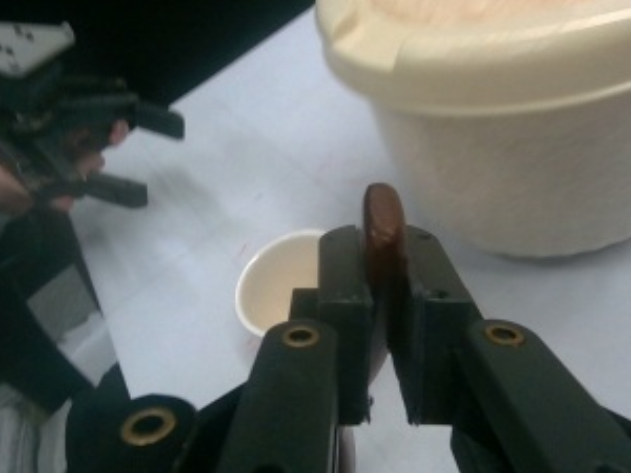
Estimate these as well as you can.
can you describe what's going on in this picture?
a dark gripper is pinching a brown, rounded piece above a white tabletop, with a small pale cup just beyond it. a big cream tub sits at the upper right. on the left, a hand is holding another dark gripper at the edge of the table.
Depth to the spoon handle located at (383, 217), please. Round it.
around 4 in
What's the depth of the cup located at (270, 286) in this frame? Round it.
around 10 in
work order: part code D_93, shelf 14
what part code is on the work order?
D_93
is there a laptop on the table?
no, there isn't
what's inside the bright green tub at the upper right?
the tub is actually cream coloured, not bright green, and its contents can't be made out clearly.
Give me the depth of the surface at (47, 415). Round it.
around 17 in
Estimate how far from the lens the bin located at (560, 144) is. Round it.
around 7 in
